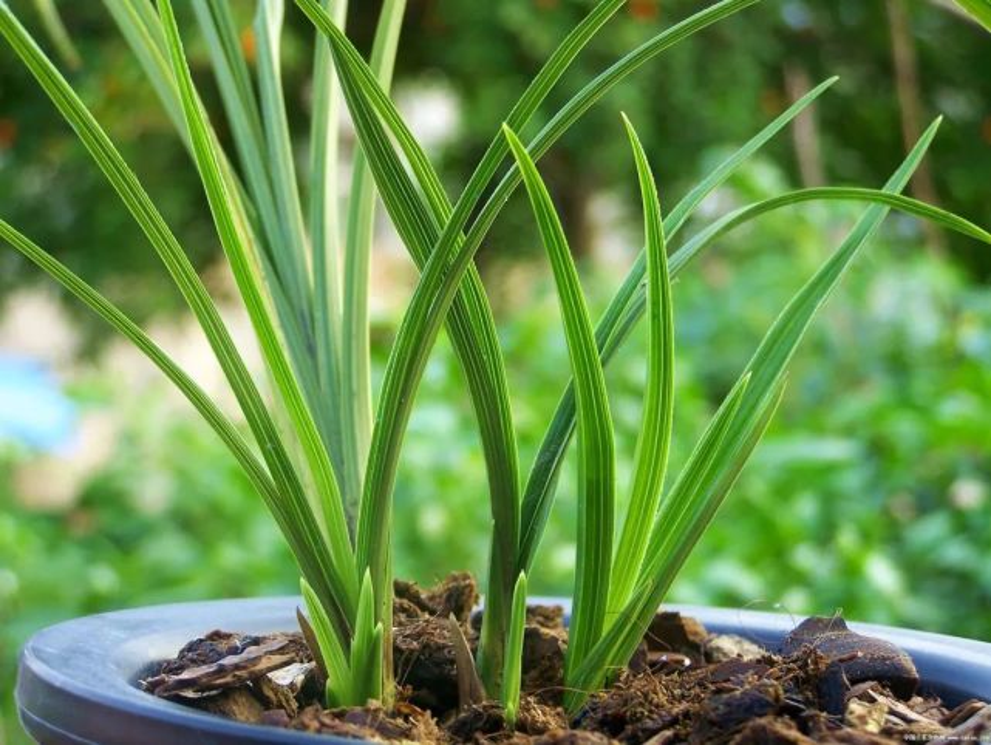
[request] Range to the green shoot at <588, 424>, in cm? Leave out the unit.
[reply] 42.9
[request] How far is the green leaf at <728, 445> from where the picture was taken, in cm? Leave out the unit.
[reply] 44.4
[request] The point at <280, 163> and the point at <376, 144>: which one is nearer to the camera?
[reply] point at <376, 144>
[request] In this picture, how far from the camera is the point at <302, 317>, in cm? Leave out the unit.
[reply] 48.3
[request] Does the point at <657, 368> fall at a range of less than 90 cm from the camera? Answer yes or no.
[reply] Yes.
[request] Work out how far the point at <302, 317> is from the green shoot at <588, 424>. Give it in cm. Leave out the unit.
[reply] 9.0
